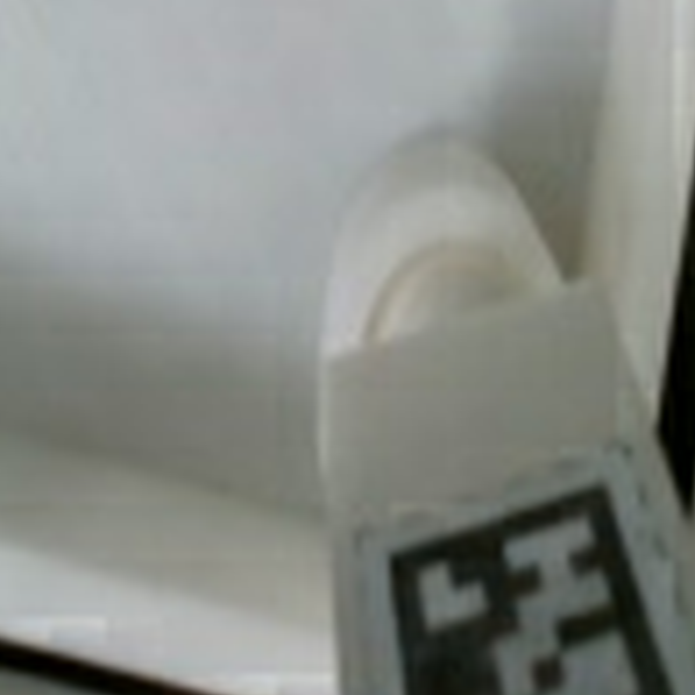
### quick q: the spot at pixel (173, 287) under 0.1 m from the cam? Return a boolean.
False

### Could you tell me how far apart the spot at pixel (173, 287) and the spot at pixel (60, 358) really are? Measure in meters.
Roughly 0.016 m.

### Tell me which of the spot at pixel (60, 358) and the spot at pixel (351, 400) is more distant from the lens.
That would be the spot at pixel (60, 358).

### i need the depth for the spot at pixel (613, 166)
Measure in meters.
The camera is 0.152 m from the spot at pixel (613, 166).

